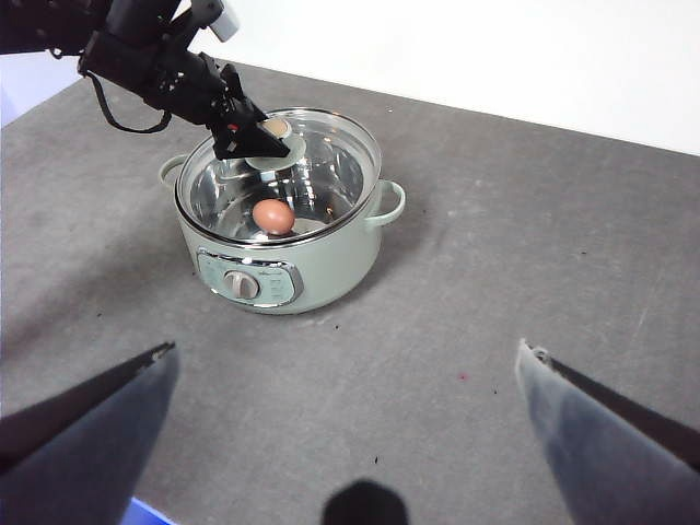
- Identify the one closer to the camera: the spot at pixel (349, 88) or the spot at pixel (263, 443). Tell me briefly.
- Should be the spot at pixel (263, 443).
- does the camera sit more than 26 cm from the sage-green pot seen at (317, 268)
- Yes.
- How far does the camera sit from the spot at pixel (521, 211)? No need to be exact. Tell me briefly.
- Depth: 71 cm.
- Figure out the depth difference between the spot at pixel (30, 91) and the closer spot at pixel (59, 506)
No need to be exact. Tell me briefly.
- Roughly 85 cm farther from the camera.
